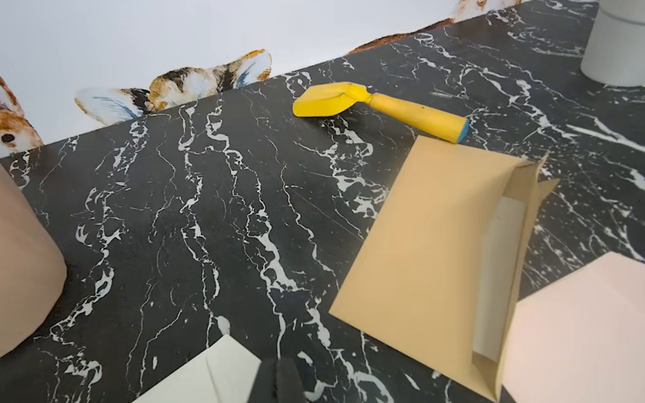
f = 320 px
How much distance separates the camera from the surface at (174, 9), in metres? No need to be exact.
0.40 metres.
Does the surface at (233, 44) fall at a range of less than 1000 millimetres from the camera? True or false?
True.
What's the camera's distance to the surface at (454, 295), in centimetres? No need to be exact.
25 centimetres.
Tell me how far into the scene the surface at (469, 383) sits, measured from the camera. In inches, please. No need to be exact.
8 inches.
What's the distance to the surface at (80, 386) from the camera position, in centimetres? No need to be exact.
21 centimetres.
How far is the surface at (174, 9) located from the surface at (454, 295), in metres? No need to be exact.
0.44 metres.
